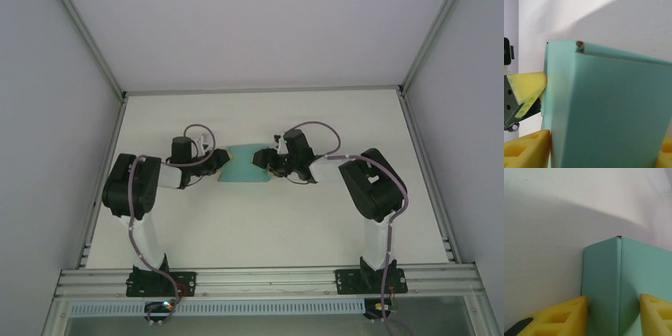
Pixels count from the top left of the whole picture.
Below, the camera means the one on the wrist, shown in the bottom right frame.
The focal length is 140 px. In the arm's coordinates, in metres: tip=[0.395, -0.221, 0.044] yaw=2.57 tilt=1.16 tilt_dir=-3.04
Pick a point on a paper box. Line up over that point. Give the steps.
Paper box: pixel (618, 273)
Where the gripper would land: (611, 302)
Offset right in the image: about -0.011 m, after correcting for the viewing angle (in raw pixels, the point is right of the landing spot)
Offset up in the image: about 0.019 m
Image right, in the arm's axes = (cos(yaw), sin(yaw)) = (cos(2.57), sin(2.57)) = (-0.841, 0.541)
Image up, in the arm's axes = (-sin(yaw), cos(yaw)) = (-0.541, -0.841)
Move = offset right * image right + offset up * image up = -0.011 * (-0.841, 0.541) + 0.019 * (-0.541, -0.841) = (-0.001, -0.022) m
Goal = tip + move = (0.395, -0.221) + (-0.001, -0.022) = (0.394, -0.243) m
Distance to move = sqrt((-0.001)^2 + (-0.022)^2) = 0.022 m
Already lined up (within 0.02 m)? 0.022 >= 0.02, so no
